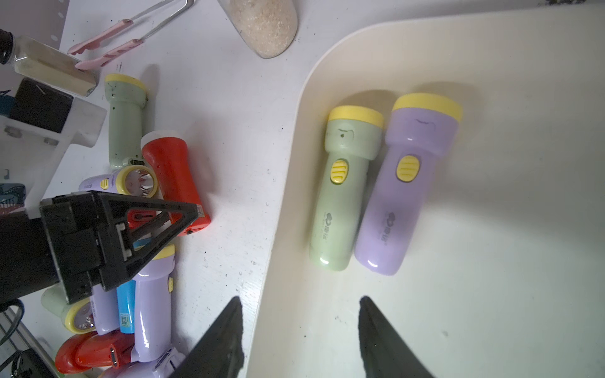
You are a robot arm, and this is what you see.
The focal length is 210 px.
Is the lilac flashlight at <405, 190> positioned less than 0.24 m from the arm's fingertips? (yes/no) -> Yes.
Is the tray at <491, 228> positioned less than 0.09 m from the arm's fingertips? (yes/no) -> No.
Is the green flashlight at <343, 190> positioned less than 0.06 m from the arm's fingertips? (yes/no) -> No.
